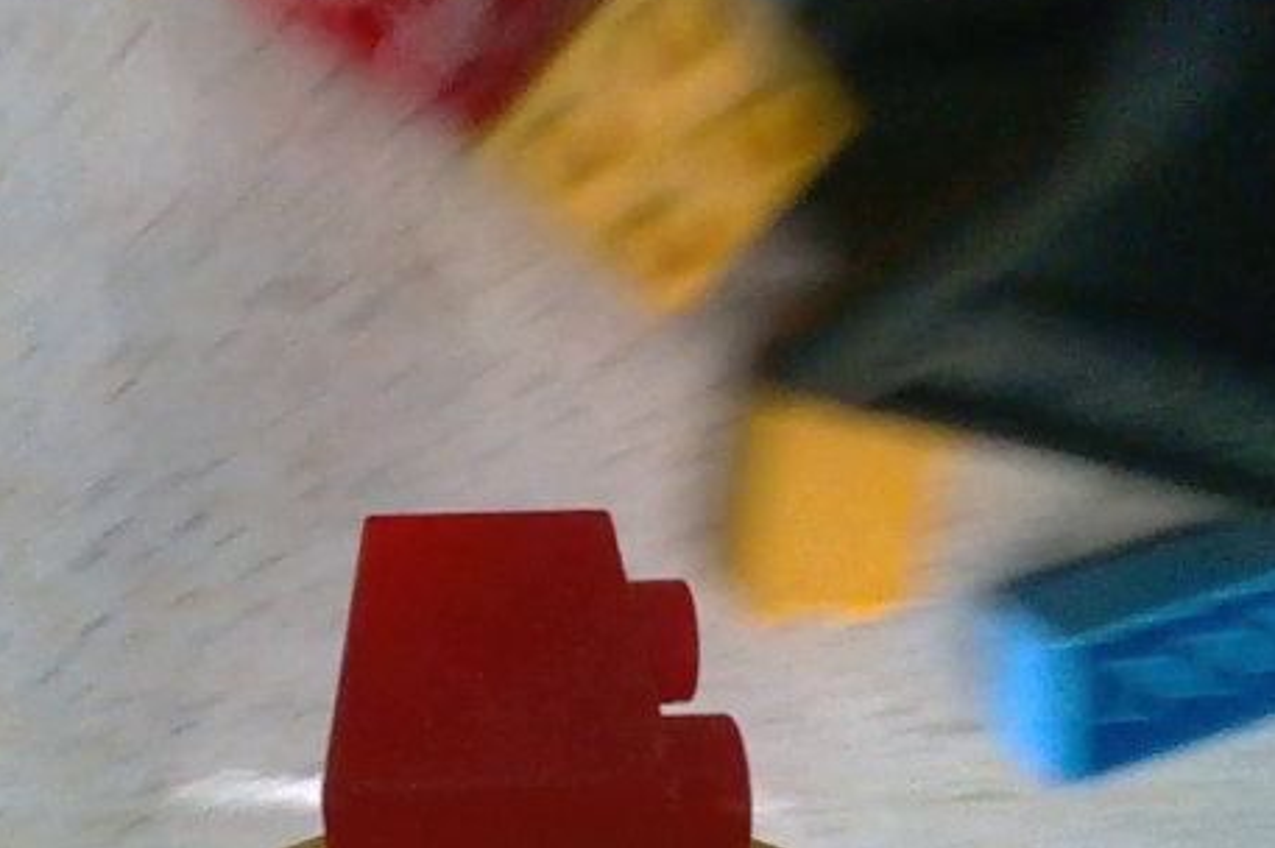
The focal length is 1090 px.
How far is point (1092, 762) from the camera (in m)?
0.192
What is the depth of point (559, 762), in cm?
6.8
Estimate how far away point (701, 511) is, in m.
0.185
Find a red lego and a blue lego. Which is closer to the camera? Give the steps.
Red lego: pixel (506, 746), depth ~ 6.9 cm
Blue lego: pixel (1170, 648), depth ~ 18.9 cm
Depths: 6.9 < 18.9
Answer: red lego
